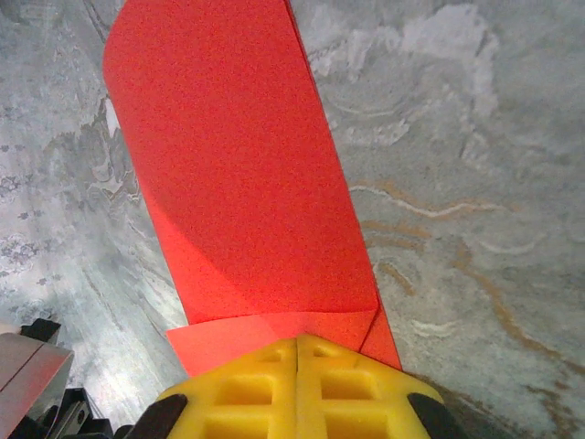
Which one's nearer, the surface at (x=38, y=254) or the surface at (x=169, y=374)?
the surface at (x=169, y=374)
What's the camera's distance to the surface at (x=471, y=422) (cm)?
6.3 cm
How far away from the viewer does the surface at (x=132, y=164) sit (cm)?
16.6 cm
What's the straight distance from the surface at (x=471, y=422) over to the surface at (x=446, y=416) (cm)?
1.1 cm
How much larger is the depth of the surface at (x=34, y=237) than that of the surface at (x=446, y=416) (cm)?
54.3 cm
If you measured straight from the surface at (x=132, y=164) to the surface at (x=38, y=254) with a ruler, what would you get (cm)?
57.0 cm
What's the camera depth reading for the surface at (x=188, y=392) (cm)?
6.5 cm
